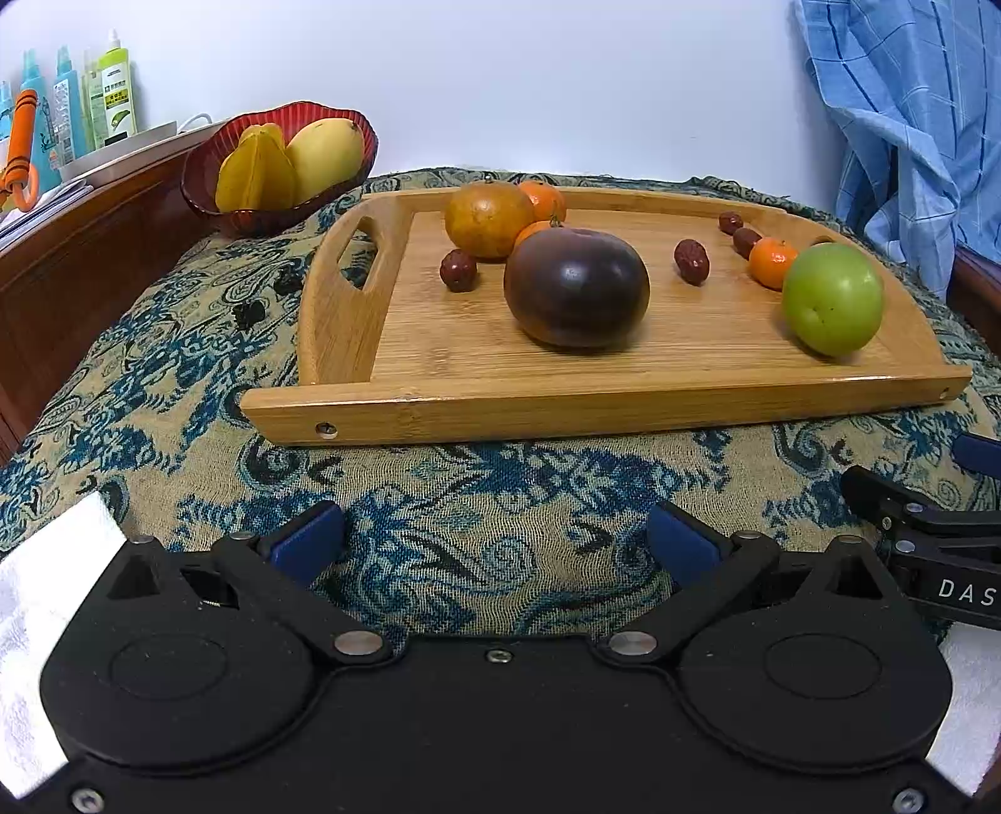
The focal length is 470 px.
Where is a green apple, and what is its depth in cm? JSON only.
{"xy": [832, 289], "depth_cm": 17.6}
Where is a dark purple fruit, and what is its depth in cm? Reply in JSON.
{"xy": [575, 287], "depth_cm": 17.9}
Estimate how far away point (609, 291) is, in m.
0.18
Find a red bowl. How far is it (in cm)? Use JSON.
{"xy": [199, 176], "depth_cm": 38.8}
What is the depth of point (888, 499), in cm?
12.7
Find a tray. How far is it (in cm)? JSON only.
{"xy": [401, 360], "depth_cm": 20.2}
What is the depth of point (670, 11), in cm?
47.0
